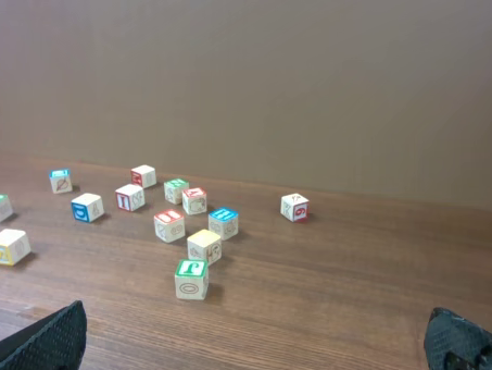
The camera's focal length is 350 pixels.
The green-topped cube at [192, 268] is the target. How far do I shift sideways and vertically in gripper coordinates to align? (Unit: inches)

Shift 3 inches left and 6 inches down.

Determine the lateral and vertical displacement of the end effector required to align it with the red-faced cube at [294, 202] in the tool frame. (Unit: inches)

Go 2 inches right and 6 inches down.

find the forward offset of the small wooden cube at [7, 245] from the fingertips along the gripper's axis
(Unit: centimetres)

27 centimetres along the approach axis.

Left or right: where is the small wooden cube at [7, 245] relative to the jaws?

The answer is left.

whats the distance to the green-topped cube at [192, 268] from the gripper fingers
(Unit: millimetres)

Looks like 282 millimetres.

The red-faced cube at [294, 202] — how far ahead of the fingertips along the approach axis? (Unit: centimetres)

39 centimetres forward.

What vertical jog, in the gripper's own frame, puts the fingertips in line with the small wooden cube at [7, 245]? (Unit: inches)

The gripper should go 6 inches down.

